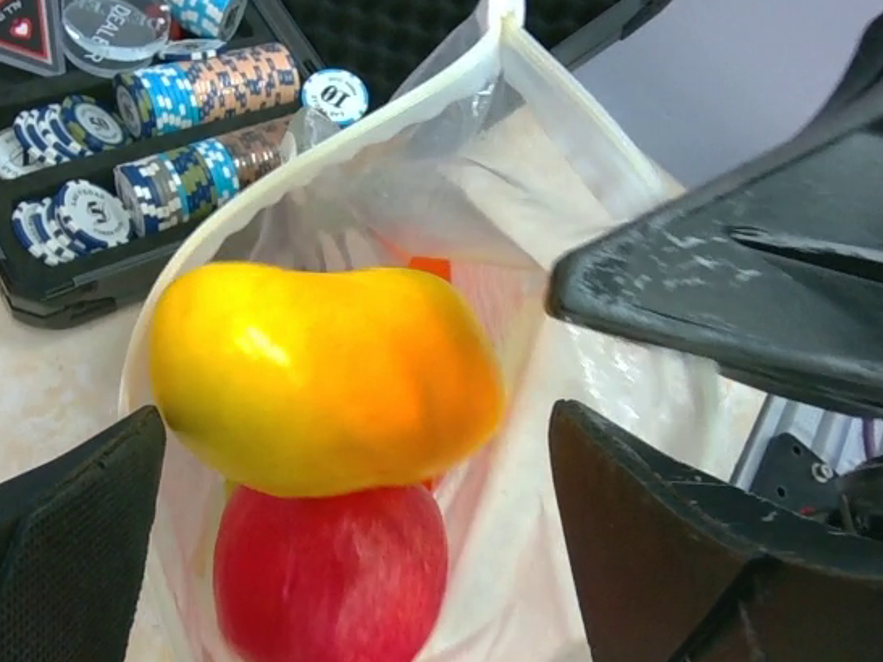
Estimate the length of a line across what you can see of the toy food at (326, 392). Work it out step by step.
Real size ≈ 5.1 cm
Edges: (322, 496), (331, 273)
Size in pixels = √((331 − 322)² + (496 − 273)²) = 223 px
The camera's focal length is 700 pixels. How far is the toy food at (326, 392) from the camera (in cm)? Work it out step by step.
Distance from the camera = focal length × real size / size in pixels = 700 × 5.1 / 223 = 16.0 cm
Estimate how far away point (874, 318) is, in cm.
13.3
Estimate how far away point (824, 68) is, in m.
0.515
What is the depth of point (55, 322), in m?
0.345
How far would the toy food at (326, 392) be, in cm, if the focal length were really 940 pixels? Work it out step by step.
Distance from the camera = focal length × real size / size in pixels = 940 × 5.1 / 223 = 21.5 cm
